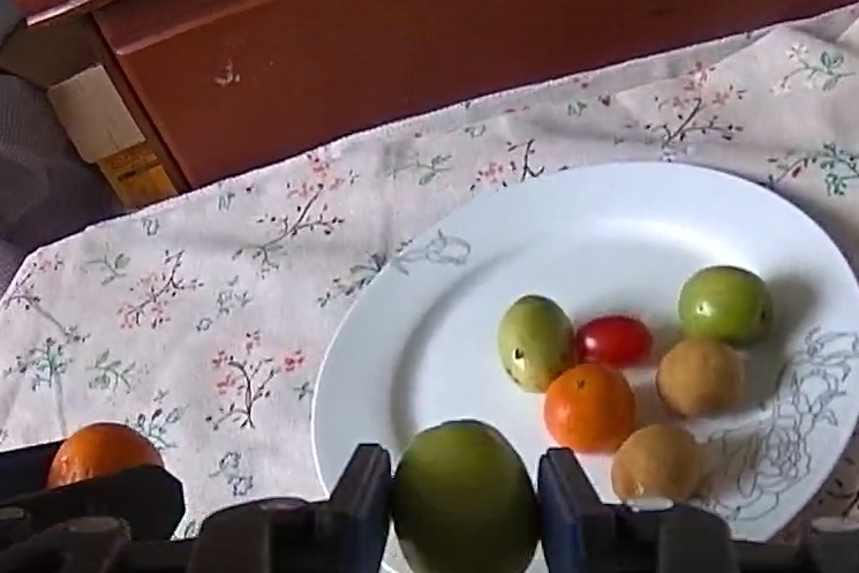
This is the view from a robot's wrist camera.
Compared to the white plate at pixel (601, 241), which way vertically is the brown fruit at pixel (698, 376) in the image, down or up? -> down
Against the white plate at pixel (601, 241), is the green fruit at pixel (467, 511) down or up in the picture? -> down
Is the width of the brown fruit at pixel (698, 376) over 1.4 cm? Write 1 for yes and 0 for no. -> 1
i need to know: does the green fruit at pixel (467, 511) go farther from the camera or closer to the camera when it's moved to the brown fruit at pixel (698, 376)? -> farther
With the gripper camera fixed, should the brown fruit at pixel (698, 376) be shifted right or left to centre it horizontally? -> left
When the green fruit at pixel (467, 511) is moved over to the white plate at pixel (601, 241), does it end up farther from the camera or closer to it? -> farther
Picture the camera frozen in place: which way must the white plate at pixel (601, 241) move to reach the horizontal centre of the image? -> left
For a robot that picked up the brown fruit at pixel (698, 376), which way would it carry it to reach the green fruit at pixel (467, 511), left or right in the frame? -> left
